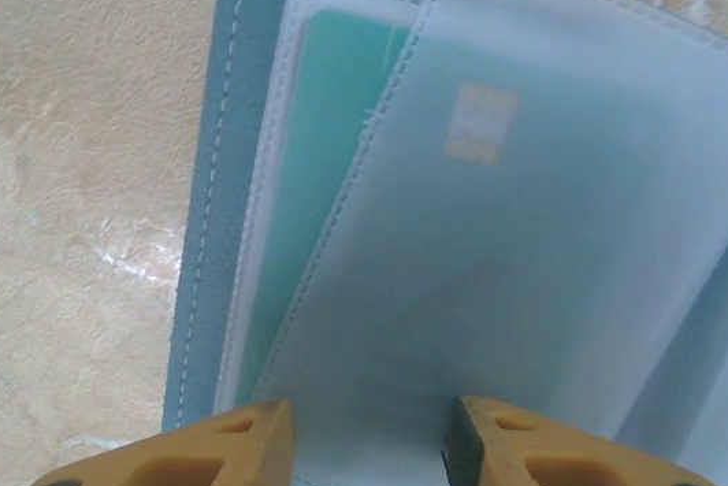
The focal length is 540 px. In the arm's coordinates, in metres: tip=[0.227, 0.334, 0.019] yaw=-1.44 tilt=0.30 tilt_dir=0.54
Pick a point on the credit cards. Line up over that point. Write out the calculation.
Credit cards: at (334, 136)
Going straight down, the gripper lands at: (375, 422)
Offset right in the picture ~ -0.005 m
Offset up in the picture ~ 0.049 m
Picture right, in the arm's axes = (cos(yaw), sin(yaw)) = (cos(-1.44), sin(-1.44)) = (0.130, -0.991)
Picture up, in the arm's axes = (-sin(yaw), cos(yaw)) = (0.991, 0.130)
Move = offset right * picture right + offset up * picture up = -0.005 * (0.130, -0.991) + 0.049 * (0.991, 0.130) = (0.048, 0.011) m
Goal = tip + move = (0.227, 0.334) + (0.048, 0.011) = (0.275, 0.345) m
Distance to move = sqrt(0.048**2 + 0.011**2) = 0.049 m
Lined up before the move (within 0.02 m)? 0.049 >= 0.02, so no
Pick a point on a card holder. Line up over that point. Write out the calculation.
Card holder: at (218, 177)
Going straight down, the gripper lands at: (375, 422)
Offset right in the picture ~ -0.027 m
Offset up in the picture ~ 0.042 m
Picture right, in the arm's axes = (cos(yaw), sin(yaw)) = (cos(-1.44), sin(-1.44)) = (0.130, -0.991)
Picture up, in the arm's axes = (-sin(yaw), cos(yaw)) = (0.991, 0.130)
Move = offset right * picture right + offset up * picture up = -0.027 * (0.130, -0.991) + 0.042 * (0.991, 0.130) = (0.038, 0.032) m
Goal = tip + move = (0.227, 0.334) + (0.038, 0.032) = (0.265, 0.366) m
Distance to move = sqrt(0.038**2 + 0.032**2) = 0.050 m
Lined up before the move (within 0.02 m)? 0.050 >= 0.02, so no
